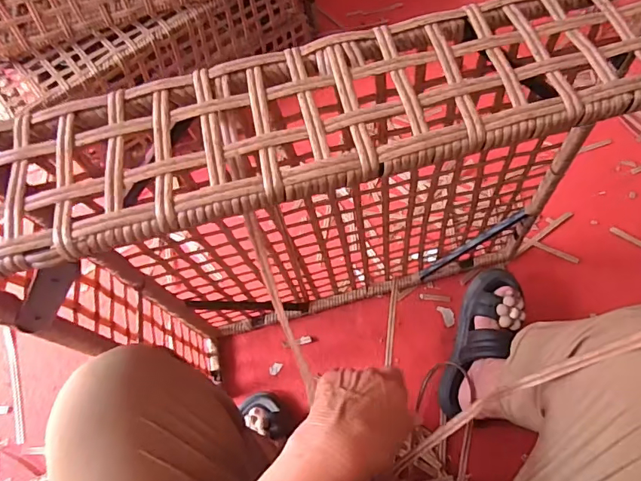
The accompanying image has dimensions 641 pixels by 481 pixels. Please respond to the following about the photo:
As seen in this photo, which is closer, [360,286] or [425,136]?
[425,136]

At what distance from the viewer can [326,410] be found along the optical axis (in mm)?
371

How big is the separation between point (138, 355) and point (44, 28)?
72.5 centimetres

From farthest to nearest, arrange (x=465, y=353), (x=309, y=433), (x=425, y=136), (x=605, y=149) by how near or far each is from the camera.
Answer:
1. (x=605, y=149)
2. (x=465, y=353)
3. (x=309, y=433)
4. (x=425, y=136)

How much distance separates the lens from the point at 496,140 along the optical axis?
316mm

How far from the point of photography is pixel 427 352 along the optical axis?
2.865ft

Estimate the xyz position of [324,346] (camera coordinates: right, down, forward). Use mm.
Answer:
(12, 200, 887)

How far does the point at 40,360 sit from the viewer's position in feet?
3.124

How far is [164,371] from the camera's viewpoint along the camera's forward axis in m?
0.444

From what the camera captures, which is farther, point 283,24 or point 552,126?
point 283,24

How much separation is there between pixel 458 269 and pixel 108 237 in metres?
0.736

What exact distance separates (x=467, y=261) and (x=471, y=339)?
0.586 ft

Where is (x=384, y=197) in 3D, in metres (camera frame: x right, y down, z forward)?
(0.091, -0.061, 0.631)

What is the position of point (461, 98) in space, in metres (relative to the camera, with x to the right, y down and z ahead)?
(0.104, -0.104, 0.326)

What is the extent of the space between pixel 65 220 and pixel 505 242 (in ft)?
2.664

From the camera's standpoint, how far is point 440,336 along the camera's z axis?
34.92 inches

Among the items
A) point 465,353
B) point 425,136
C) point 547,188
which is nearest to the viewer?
point 425,136

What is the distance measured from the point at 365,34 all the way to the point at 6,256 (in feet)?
0.997

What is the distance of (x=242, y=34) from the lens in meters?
1.016

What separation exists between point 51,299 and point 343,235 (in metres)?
0.397

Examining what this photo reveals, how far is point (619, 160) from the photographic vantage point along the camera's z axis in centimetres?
101.4

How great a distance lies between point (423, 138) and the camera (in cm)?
31.5

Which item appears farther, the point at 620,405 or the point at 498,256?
the point at 498,256
